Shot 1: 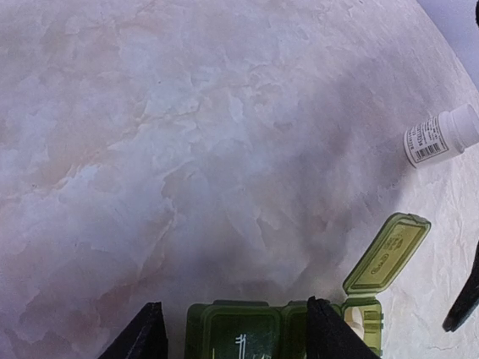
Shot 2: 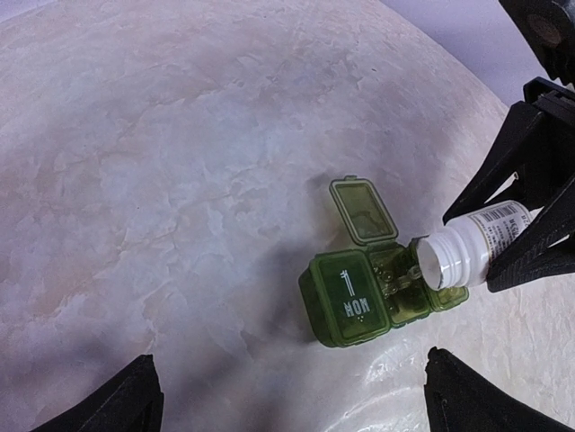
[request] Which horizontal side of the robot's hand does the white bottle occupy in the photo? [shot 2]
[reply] right
